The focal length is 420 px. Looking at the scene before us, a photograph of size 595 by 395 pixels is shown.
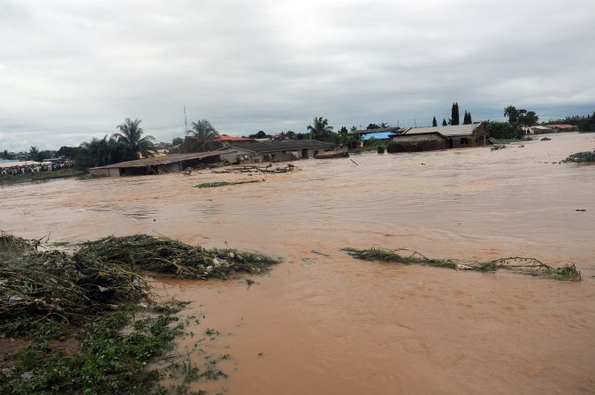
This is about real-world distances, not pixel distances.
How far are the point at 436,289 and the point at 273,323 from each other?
2.40 m

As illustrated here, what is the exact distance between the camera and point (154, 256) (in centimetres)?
734

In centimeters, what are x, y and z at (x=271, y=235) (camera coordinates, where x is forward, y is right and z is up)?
(1012, -61, -91)

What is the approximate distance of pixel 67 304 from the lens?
5.14 metres

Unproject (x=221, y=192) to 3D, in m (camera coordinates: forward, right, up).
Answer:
(20.22, -3.63, 0.25)

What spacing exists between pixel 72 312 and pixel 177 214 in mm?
9433

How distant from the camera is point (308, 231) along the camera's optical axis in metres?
10.3

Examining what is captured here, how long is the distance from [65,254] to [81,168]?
147 ft

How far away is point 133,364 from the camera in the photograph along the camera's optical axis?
400 cm

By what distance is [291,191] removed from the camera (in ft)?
62.5

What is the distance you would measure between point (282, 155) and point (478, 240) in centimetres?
3687

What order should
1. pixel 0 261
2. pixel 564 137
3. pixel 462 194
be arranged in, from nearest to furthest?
pixel 0 261, pixel 462 194, pixel 564 137

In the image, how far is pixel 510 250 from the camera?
300 inches

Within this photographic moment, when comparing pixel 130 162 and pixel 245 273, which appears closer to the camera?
pixel 245 273

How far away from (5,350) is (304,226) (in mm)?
7439

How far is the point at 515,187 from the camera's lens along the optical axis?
15.2 metres

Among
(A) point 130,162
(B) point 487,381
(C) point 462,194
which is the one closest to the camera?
(B) point 487,381

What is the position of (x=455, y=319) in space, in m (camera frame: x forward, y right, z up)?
(4.99, 1.86, -1.44)

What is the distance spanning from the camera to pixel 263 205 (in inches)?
598

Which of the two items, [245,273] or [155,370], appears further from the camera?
[245,273]

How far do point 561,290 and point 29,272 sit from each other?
23.0 feet

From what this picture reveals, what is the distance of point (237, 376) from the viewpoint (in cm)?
397

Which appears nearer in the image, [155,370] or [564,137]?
[155,370]
